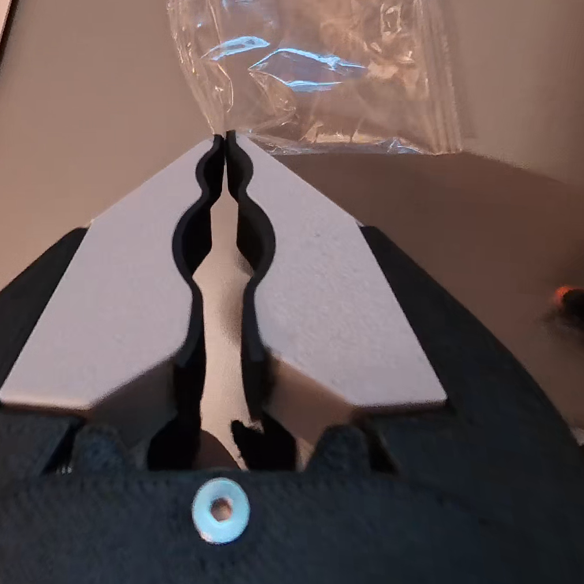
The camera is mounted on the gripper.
Is the spot at (251, 234) nearer the camera than the spot at (152, 416), or is it the reverse? -> The spot at (152, 416).
From the spot at (254, 297), how far is the spot at (500, 96)? -> 11.5 centimetres.
how far apart the spot at (57, 213) and the spot at (208, 173) -> 9.7 centimetres.
the depth at the spot at (479, 313)? -> 16.1 centimetres.
The spot at (479, 313) is how far from the spot at (152, 416)? -> 11.8 centimetres.
which one is more distant the spot at (208, 173) or the spot at (254, 297) -> The spot at (208, 173).
At what distance from the camera does the spot at (500, 96) appear? -> 14.7 centimetres.
How far is the spot at (57, 213) from where the picture was taken? -> 17.6 centimetres.
